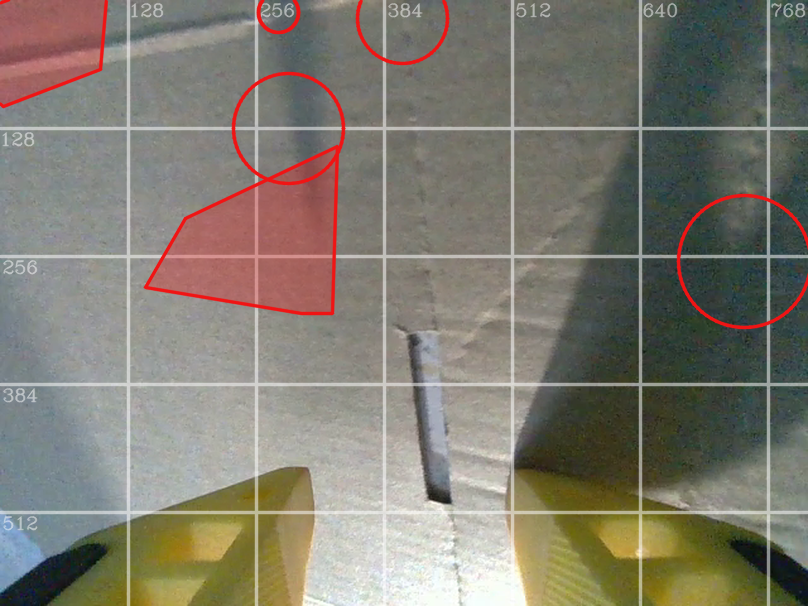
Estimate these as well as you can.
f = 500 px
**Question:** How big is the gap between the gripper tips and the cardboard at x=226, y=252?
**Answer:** 5.9 centimeters

